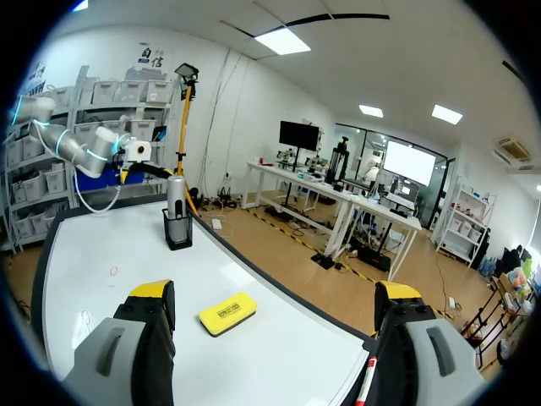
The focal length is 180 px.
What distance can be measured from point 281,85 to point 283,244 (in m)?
3.191

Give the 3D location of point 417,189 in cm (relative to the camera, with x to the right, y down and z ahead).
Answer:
(162.5, -20.3, 155.3)

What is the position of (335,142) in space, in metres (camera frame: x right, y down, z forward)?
(2.077, -2.217, 5.626)

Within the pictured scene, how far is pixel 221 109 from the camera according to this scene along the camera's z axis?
243.6 cm

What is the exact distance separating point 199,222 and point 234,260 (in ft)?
0.779

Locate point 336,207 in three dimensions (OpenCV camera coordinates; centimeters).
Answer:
(135.6, 1.7, 380.0)

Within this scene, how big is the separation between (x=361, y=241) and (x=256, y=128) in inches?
105.20

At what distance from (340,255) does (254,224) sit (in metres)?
1.196

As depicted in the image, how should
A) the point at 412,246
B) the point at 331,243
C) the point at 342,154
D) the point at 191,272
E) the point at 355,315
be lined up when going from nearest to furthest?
the point at 191,272 < the point at 355,315 < the point at 331,243 < the point at 412,246 < the point at 342,154

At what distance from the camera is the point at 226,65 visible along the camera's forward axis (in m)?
2.135

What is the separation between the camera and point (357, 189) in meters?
3.347

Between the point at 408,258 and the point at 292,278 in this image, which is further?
the point at 408,258

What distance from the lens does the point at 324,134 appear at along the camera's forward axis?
501.4cm

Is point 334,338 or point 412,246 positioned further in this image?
point 412,246

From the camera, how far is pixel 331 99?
3.904m

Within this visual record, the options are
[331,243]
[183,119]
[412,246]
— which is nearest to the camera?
[183,119]

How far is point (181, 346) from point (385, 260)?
2.395 metres

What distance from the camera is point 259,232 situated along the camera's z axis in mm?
2227

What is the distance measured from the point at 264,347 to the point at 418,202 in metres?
5.826

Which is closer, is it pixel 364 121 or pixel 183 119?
pixel 183 119

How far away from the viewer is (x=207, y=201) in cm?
269.3

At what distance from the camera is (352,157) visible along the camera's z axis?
17.492 ft

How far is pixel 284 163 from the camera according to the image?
119.40 inches
